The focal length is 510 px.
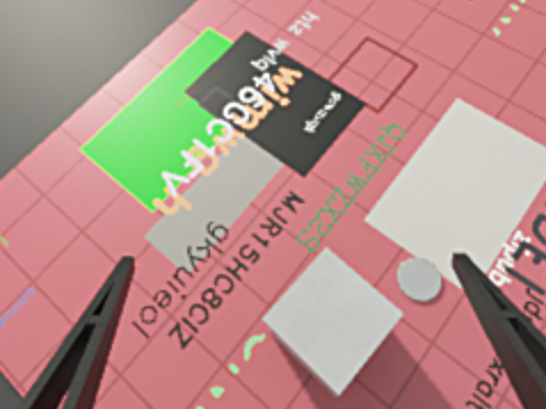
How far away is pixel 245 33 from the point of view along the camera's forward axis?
337 mm

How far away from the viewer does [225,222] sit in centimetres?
29.0

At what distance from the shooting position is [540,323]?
261 mm

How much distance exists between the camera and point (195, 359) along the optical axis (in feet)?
0.873

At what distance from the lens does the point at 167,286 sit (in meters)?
0.280

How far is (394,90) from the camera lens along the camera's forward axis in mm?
312
